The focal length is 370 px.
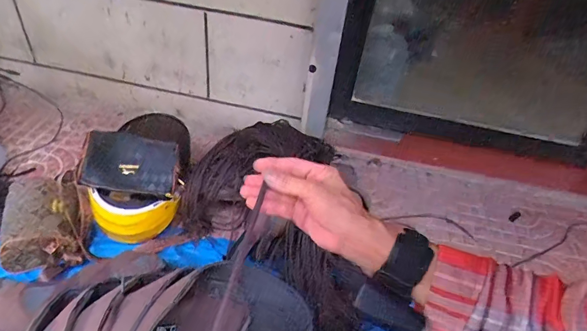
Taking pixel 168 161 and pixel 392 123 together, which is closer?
pixel 168 161

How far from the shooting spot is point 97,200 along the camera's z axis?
0.840 metres

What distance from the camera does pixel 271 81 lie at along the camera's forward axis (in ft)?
3.920

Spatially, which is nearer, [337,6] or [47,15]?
[337,6]

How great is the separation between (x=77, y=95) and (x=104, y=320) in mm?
1242

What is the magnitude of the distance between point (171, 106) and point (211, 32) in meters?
0.357

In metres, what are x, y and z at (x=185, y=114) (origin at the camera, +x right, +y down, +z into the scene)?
(-0.399, -0.190, 1.379)

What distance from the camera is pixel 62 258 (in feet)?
2.758

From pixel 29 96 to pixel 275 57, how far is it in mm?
940

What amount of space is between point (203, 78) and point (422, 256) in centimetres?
106.6

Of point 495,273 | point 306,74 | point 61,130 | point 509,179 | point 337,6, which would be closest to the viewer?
point 495,273

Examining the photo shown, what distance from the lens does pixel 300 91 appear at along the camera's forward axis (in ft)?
3.955

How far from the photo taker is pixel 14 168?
111.7cm

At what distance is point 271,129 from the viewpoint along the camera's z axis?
42.12 inches

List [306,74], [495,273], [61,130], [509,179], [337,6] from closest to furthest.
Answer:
1. [495,273]
2. [337,6]
3. [306,74]
4. [61,130]
5. [509,179]

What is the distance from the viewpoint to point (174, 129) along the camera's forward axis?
1.032 meters

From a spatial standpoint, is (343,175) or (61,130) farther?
(61,130)

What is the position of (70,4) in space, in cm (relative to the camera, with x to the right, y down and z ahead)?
(-70.5, -50.9, 117.7)

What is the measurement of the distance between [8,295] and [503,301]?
767mm

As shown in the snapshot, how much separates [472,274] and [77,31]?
1378mm

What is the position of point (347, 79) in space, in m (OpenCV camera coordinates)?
(0.180, -0.285, 1.232)

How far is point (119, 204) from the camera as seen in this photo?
2.840ft

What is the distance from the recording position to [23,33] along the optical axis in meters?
1.296
